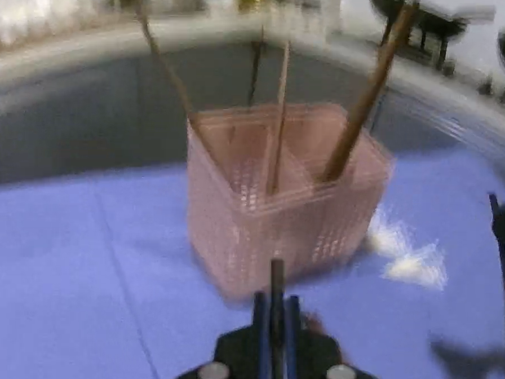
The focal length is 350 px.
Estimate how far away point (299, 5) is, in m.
1.029
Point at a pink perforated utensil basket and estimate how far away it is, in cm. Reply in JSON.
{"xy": [310, 224], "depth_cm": 26.0}
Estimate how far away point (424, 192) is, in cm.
49.6
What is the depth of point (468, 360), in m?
0.275
